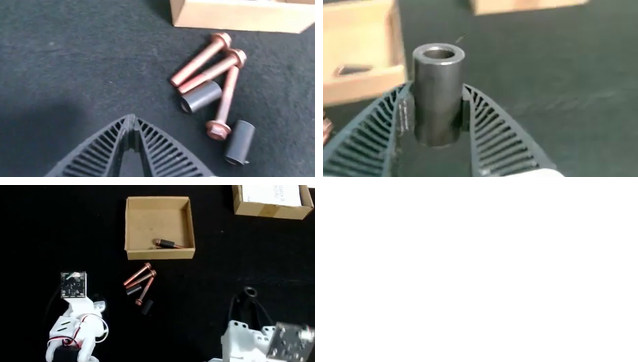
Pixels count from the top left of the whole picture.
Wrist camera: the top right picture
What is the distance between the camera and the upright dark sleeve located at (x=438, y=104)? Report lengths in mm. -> That's 118 mm.
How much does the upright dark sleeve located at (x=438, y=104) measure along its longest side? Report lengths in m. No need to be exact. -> 0.04 m end to end.
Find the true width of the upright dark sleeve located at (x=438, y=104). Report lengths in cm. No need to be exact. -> Best guess: 2 cm.
